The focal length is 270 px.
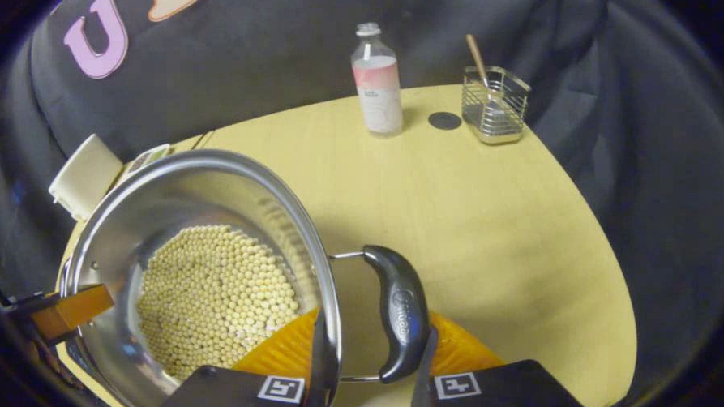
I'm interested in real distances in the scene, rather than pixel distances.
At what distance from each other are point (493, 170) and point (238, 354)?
341 millimetres

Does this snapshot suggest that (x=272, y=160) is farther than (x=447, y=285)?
Yes

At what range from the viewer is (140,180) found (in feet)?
0.541

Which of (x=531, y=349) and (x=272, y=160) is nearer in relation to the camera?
(x=531, y=349)

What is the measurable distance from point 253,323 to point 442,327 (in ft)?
0.461

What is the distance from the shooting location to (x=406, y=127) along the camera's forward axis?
373mm

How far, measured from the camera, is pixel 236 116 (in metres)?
0.482

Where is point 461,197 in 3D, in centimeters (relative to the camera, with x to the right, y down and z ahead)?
(11.0, -0.7, 27.0)

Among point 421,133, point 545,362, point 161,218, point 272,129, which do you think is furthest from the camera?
point 272,129

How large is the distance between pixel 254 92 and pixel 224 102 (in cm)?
7.6

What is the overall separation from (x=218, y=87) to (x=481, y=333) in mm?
600

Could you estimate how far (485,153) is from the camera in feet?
1.017

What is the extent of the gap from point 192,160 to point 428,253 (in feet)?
0.735

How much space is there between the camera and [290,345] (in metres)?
0.094

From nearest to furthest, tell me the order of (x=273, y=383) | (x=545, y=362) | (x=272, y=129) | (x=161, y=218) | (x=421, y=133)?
1. (x=273, y=383)
2. (x=545, y=362)
3. (x=161, y=218)
4. (x=421, y=133)
5. (x=272, y=129)

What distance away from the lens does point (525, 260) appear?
20.6 centimetres

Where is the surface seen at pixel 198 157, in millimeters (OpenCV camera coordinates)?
(-125, -40, 167)

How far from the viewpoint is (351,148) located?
358mm

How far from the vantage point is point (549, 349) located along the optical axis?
0.144 meters

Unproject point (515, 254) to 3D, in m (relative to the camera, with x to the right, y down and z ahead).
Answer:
(0.147, 0.055, 0.214)

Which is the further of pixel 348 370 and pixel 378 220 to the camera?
pixel 378 220

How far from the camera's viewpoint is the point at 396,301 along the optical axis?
11.0cm

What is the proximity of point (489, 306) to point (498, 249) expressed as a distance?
6.5cm
